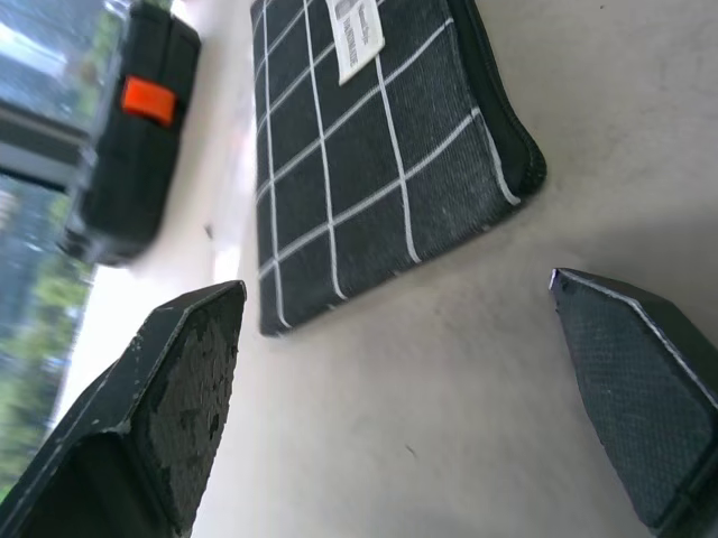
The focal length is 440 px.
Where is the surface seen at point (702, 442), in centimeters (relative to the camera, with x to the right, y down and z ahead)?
(4.5, 2.2, 5.8)

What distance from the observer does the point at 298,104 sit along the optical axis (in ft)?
0.63

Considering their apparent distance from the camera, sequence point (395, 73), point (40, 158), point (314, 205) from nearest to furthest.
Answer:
point (395, 73)
point (314, 205)
point (40, 158)

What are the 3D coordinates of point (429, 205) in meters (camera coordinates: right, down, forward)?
(0.019, -0.019, 0.123)

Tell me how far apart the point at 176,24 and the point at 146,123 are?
0.357 ft

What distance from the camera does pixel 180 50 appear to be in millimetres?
382

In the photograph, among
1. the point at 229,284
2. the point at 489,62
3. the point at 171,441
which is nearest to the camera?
the point at 171,441

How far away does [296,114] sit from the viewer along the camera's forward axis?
0.627 ft

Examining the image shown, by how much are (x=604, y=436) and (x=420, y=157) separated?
0.08 m

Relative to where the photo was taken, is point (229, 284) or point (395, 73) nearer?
point (229, 284)

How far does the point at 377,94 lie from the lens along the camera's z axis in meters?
0.15

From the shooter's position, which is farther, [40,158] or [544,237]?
[40,158]

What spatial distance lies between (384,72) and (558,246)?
0.09 m

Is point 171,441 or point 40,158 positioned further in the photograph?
point 40,158

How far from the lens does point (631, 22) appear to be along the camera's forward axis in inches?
3.85

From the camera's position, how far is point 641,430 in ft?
0.22

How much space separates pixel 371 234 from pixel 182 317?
8.0cm

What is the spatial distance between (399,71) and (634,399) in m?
0.12

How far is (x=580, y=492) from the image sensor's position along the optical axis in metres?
0.08

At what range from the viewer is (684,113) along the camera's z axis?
8.7cm

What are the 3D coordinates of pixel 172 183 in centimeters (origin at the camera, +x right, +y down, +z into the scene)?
(-15.4, -7.5, 36.7)

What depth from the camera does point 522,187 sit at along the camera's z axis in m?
0.10
